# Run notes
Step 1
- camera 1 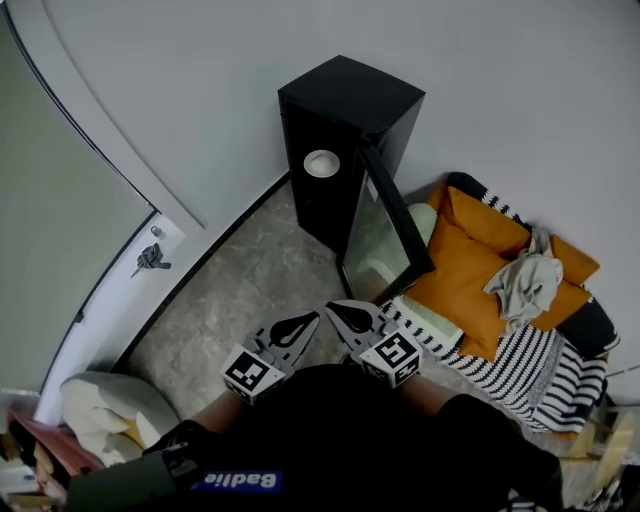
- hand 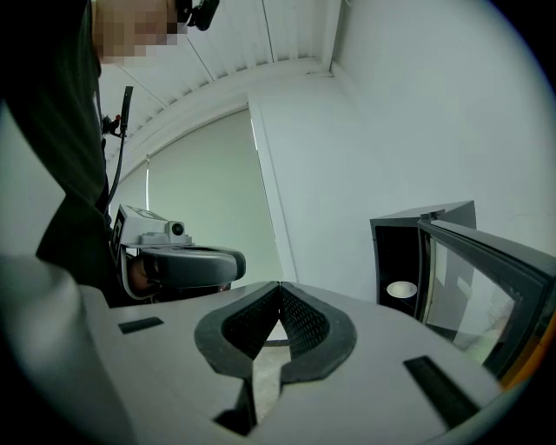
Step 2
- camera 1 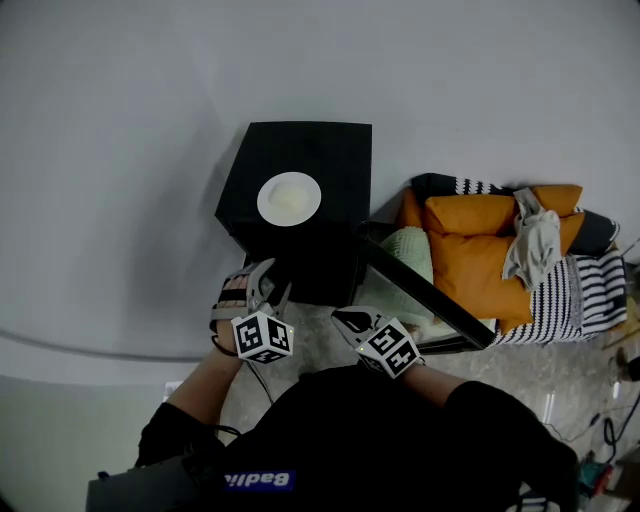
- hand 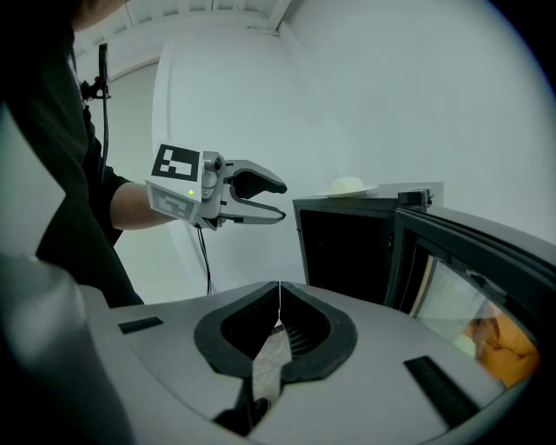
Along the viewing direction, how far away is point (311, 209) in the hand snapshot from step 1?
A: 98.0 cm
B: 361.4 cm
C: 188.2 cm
A
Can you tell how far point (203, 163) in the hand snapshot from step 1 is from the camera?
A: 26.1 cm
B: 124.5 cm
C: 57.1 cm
B
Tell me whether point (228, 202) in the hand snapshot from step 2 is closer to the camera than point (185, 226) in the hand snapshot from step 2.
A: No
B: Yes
B
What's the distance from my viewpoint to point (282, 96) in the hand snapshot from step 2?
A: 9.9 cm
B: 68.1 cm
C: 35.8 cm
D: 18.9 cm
B
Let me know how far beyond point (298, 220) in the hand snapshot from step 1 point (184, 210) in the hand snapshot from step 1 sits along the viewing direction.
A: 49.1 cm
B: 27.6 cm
B
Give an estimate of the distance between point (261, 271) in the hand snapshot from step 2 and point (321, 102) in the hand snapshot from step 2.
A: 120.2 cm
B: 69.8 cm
A
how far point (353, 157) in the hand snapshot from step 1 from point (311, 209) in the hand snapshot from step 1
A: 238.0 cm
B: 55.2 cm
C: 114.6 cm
B
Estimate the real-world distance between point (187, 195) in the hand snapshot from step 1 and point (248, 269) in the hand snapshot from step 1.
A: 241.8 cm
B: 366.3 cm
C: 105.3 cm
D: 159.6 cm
C
